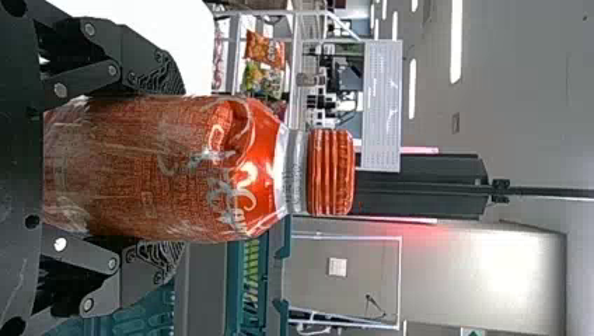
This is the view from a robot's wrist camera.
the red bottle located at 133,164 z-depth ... 0.1 m
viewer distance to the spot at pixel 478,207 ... 1.5 m
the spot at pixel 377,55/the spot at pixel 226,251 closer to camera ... the spot at pixel 226,251
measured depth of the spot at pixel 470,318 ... 2.1 m
